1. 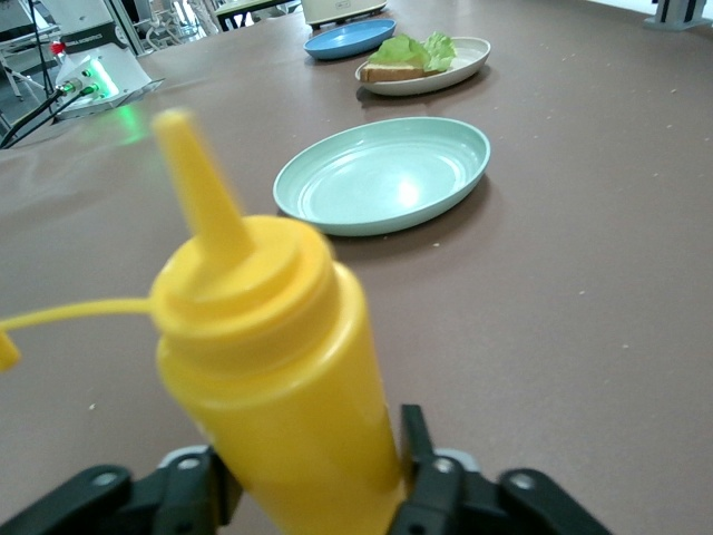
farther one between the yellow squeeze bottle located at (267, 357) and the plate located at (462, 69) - the plate
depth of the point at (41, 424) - 27 cm
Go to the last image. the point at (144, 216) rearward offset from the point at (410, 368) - 23 cm
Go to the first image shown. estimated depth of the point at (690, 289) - 24 cm
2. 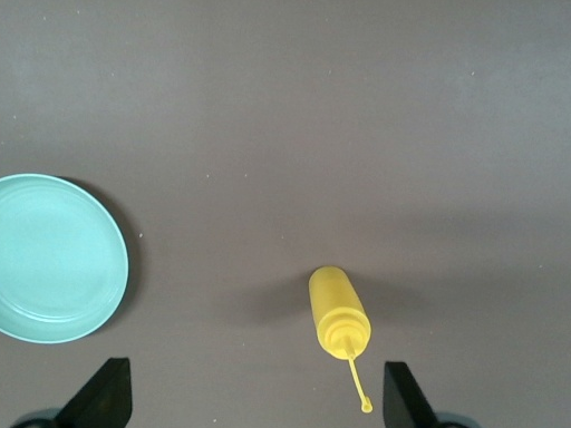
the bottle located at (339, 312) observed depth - 39 cm
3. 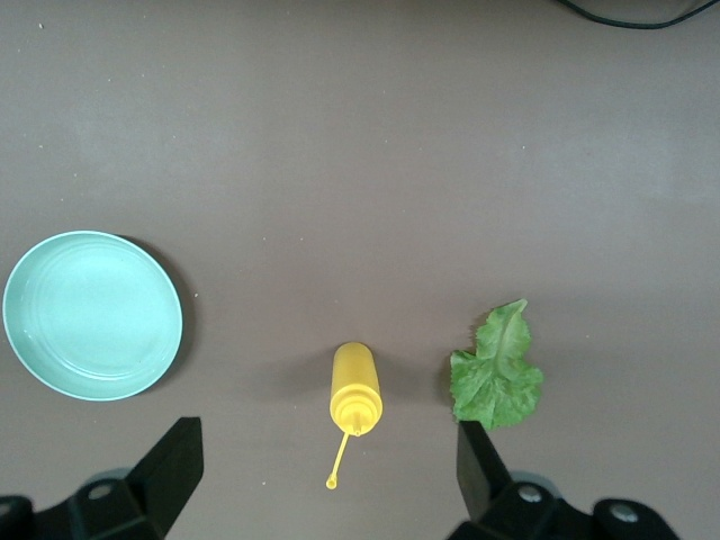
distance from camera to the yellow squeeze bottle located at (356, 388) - 40 cm
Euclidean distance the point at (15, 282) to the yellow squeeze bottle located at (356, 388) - 40 cm
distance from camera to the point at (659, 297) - 54 cm
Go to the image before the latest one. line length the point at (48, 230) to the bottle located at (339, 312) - 35 cm
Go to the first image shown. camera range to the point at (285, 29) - 128 cm
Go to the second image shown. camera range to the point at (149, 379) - 54 cm
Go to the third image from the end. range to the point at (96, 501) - 10 cm
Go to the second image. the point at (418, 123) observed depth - 49 cm
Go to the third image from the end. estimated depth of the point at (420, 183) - 39 cm
